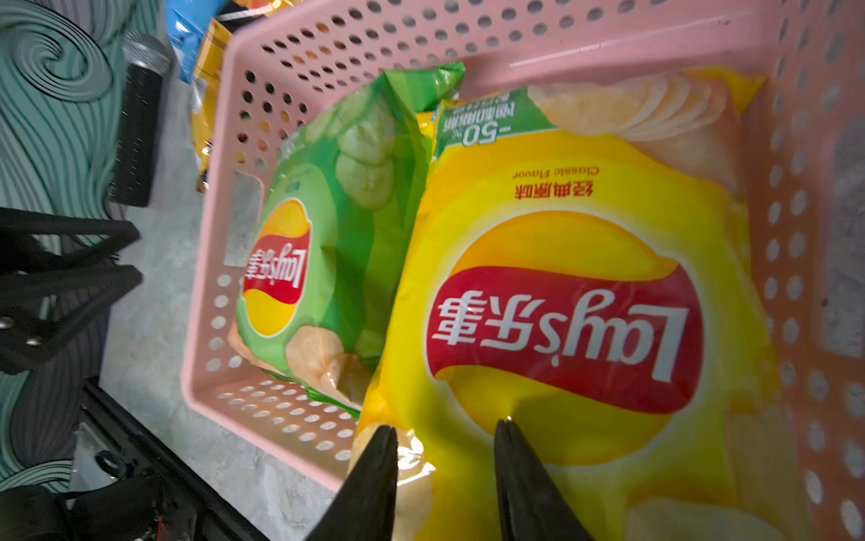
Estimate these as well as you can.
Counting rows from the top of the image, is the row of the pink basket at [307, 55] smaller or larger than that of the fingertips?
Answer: Smaller.
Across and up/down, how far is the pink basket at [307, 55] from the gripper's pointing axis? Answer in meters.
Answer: Left 0.10 meters / up 0.12 meters.
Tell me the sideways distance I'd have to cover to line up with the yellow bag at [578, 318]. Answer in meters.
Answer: Right 0.04 meters.
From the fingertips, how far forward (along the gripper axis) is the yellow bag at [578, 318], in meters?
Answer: 0.02 meters.
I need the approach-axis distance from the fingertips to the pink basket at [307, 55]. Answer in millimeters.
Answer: 201 millimeters.
